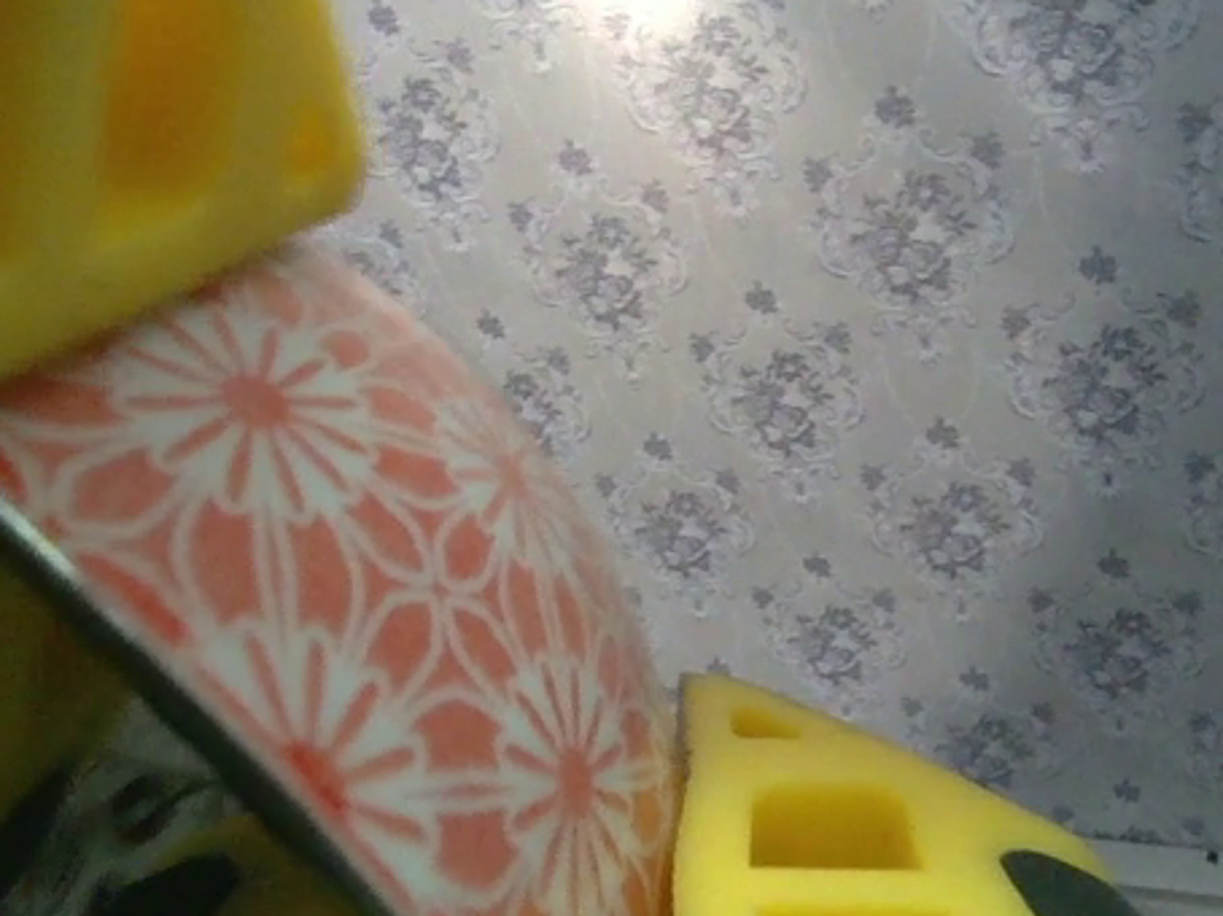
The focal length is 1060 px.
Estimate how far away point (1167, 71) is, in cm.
31.3
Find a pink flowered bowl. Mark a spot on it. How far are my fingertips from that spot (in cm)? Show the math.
Where the fingertips would meet: pixel (613, 741), depth ≈ 9.3 cm
Pink flowered bowl: pixel (319, 542), depth ≈ 5.4 cm
Forward = object depth − fingertip depth = 5.4 − 9.3 = -3.9 cm
Right of the fingertips ≈ -1.6 cm
Down from the fingertips ≈ -2.5 cm
Total distance = √(forward² + right² + down²) = √((-3.9)² + (-1.6)² + (-2.5)²) = 4.9 cm
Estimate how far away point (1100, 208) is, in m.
0.340
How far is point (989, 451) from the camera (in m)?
0.398
